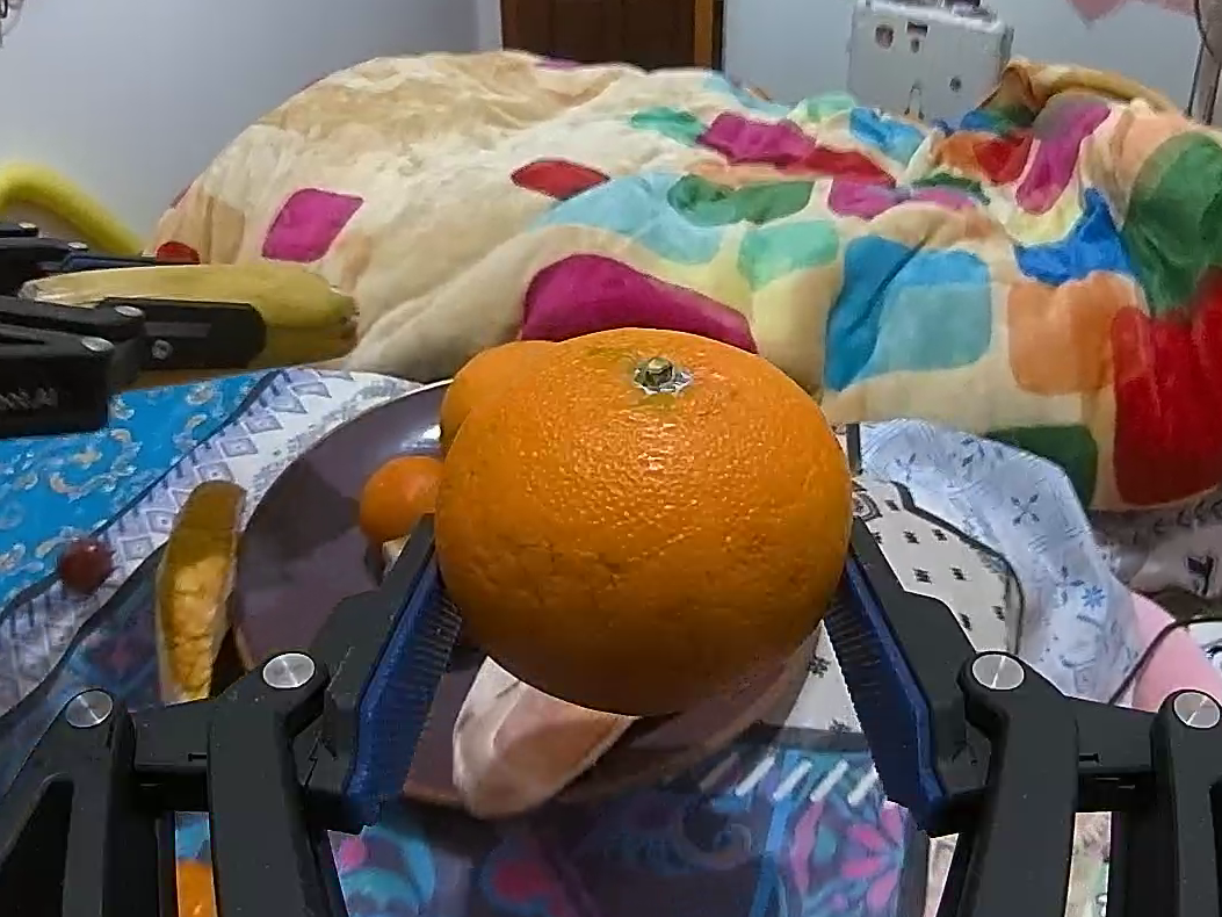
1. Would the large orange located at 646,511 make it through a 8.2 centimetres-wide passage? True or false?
true
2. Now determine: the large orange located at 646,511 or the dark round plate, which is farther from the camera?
It would be the dark round plate.
